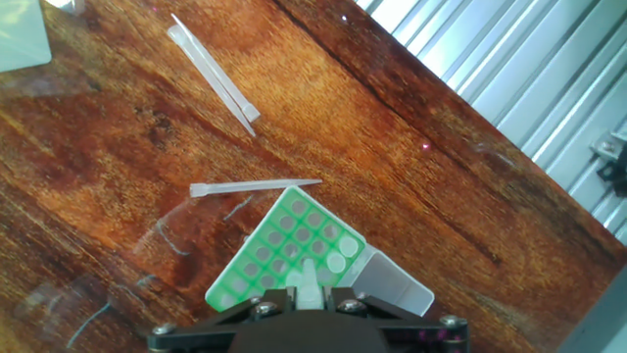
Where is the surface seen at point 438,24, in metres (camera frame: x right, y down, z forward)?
(0.146, -0.177, 0.530)

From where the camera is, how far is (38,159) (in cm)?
50.0

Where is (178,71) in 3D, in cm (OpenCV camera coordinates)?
(-15.8, -11.6, 50.9)

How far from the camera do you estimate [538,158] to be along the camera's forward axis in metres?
0.54

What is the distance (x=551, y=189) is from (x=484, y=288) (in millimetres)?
144

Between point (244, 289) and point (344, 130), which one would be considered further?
point (344, 130)

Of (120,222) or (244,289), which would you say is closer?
(244,289)

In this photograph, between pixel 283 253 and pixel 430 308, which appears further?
pixel 430 308

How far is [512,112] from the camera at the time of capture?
537 millimetres

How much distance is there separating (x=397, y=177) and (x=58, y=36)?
0.42 meters

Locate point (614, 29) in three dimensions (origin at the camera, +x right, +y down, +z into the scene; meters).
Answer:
(0.368, -0.176, 0.547)

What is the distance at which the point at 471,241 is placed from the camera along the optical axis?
53.0 centimetres

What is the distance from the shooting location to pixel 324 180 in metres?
0.52

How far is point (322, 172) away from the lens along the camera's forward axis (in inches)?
20.43

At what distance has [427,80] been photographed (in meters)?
0.53

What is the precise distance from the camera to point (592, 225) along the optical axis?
541 millimetres

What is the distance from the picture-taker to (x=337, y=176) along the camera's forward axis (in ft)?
1.71

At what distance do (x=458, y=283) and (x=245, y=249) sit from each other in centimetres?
28.2

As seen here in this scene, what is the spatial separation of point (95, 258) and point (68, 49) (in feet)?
0.78

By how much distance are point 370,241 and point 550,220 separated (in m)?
0.22

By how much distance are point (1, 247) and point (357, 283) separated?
0.40m
